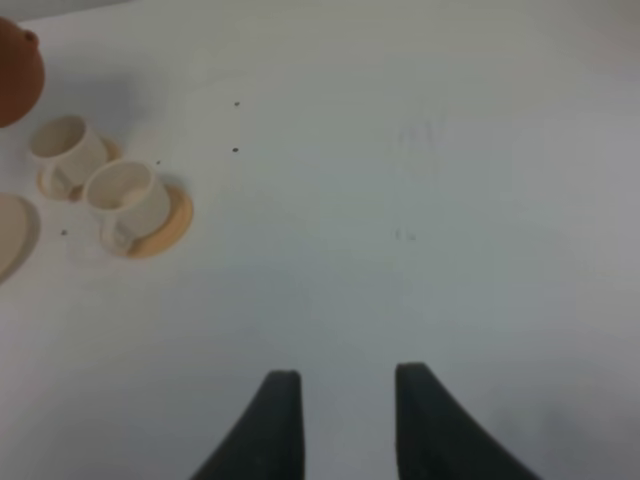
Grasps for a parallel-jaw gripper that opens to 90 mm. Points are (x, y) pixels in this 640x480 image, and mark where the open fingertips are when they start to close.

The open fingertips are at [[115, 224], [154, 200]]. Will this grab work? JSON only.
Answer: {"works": false, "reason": "too_narrow"}

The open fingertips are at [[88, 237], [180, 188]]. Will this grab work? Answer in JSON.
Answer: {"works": true}

